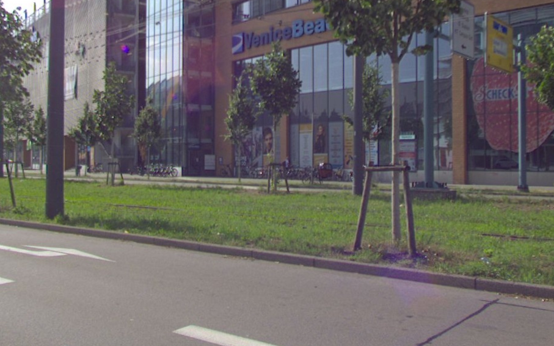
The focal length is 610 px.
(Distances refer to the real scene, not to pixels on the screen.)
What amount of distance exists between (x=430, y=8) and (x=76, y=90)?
2777 inches

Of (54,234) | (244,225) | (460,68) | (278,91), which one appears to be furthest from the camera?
(460,68)

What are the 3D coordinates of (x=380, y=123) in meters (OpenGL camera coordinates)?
(5.90, 2.83, -35.90)

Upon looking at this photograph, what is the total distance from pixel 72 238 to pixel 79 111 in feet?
213

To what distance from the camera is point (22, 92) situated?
50.8ft

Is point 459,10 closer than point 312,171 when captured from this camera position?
Yes

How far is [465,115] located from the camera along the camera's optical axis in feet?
130

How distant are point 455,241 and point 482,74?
30.6 meters

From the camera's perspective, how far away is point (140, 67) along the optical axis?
232ft

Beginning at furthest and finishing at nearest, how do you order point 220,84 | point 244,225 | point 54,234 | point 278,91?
point 220,84, point 278,91, point 244,225, point 54,234

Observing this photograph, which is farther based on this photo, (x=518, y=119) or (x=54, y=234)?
(x=518, y=119)

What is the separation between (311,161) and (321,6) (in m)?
40.0

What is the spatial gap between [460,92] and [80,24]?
51971 millimetres

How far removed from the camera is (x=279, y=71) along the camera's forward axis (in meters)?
24.9

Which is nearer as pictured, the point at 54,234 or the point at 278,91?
the point at 54,234

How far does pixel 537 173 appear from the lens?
3725cm

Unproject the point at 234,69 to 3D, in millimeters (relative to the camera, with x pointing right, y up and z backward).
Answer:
(-3935, 9356, -55878)

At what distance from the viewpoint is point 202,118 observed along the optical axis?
59.8m

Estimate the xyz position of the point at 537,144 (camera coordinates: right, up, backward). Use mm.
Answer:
(15146, 1639, -37165)

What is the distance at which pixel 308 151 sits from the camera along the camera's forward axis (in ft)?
160

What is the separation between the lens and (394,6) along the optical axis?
328 inches

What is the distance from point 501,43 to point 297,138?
23.8 metres

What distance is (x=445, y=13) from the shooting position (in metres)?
8.32
